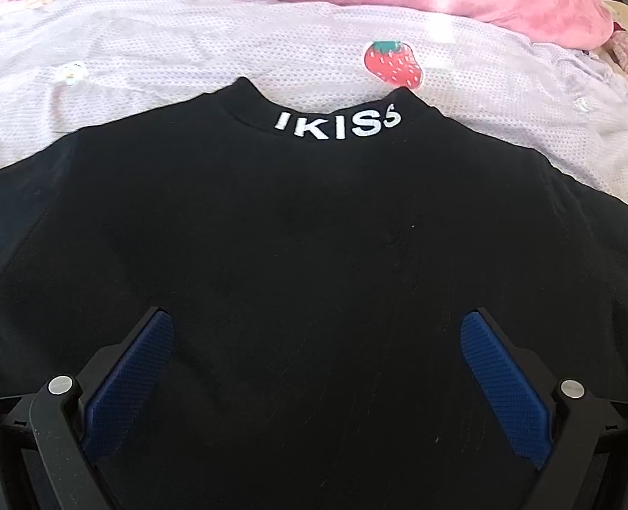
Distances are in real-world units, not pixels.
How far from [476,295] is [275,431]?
0.411ft

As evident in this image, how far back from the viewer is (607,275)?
0.19m

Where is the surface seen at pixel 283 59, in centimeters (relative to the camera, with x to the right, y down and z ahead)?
(-2.7, -16.9, 27.3)

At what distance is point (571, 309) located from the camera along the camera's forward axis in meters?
0.18

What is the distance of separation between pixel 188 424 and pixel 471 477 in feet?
0.44

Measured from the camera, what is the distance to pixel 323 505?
4.91 inches

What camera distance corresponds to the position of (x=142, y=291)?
16.1 cm

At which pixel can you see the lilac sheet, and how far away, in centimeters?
(177, 45), 27.3 centimeters

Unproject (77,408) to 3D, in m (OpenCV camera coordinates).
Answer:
(-0.056, 0.039, 0.065)

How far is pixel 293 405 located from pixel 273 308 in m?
0.05

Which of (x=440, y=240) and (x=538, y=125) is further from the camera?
(x=538, y=125)

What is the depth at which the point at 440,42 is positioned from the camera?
320mm

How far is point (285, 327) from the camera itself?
163mm

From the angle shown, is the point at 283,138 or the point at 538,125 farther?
the point at 538,125

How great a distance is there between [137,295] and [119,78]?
20.8cm

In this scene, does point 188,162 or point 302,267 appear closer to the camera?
point 302,267

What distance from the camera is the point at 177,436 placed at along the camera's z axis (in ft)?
0.44

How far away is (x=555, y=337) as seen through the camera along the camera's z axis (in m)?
0.17
